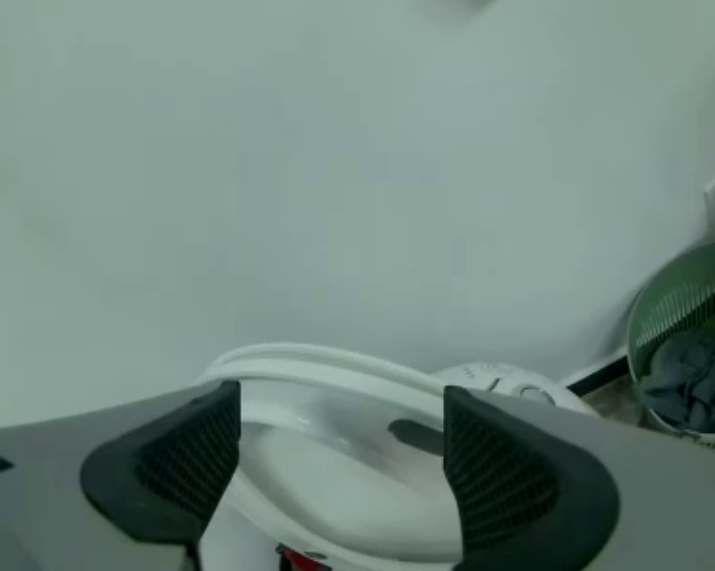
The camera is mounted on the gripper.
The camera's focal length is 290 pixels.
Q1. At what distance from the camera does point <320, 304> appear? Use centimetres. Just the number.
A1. 57.5

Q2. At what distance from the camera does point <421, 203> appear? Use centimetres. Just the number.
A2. 42.4

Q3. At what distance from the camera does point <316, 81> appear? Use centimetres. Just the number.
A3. 32.8

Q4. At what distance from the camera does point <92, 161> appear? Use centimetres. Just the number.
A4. 42.4

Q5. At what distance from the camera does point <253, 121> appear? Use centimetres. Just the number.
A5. 36.9

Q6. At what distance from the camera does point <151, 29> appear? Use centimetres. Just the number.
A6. 27.7

